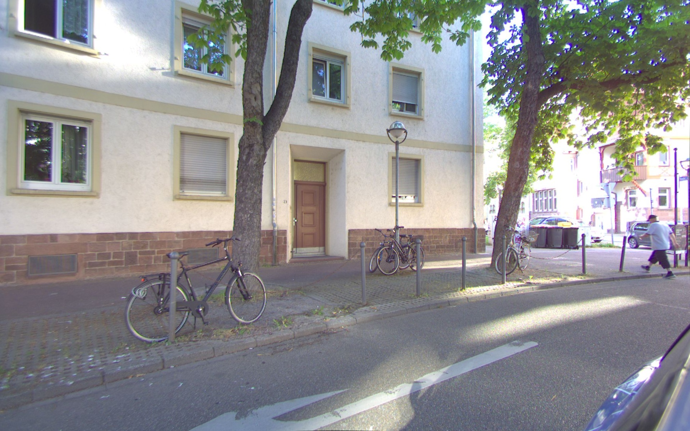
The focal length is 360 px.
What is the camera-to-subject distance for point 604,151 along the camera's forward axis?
1438 inches

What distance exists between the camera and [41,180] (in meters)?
7.40

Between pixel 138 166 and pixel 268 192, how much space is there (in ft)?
10.8

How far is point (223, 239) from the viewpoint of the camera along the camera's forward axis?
16.0 ft

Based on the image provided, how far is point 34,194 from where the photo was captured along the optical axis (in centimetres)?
720

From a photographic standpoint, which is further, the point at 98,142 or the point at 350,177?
the point at 350,177

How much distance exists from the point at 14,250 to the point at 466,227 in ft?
41.9

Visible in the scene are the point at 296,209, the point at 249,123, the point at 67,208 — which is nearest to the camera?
the point at 249,123

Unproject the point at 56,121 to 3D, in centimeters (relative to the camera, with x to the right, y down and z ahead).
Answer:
(-606, -184, 761)

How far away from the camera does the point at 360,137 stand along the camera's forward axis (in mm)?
11700

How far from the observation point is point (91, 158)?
7917 millimetres

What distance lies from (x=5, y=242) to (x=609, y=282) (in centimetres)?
1273

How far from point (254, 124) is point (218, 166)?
4.01 metres

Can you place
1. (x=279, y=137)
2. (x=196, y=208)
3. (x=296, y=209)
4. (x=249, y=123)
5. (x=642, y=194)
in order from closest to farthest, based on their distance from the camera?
(x=249, y=123)
(x=196, y=208)
(x=279, y=137)
(x=296, y=209)
(x=642, y=194)

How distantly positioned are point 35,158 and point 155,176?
217 inches

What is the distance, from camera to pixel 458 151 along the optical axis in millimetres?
13367

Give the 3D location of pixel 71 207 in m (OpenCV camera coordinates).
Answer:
(-5.72, -0.09, 7.58)

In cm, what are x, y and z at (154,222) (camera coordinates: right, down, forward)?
(-445, 25, 854)

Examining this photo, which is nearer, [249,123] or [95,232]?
[249,123]

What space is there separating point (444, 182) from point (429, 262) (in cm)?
346

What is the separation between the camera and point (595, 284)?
25.8ft

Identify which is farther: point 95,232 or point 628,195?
point 628,195

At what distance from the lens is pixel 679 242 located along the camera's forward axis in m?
9.24
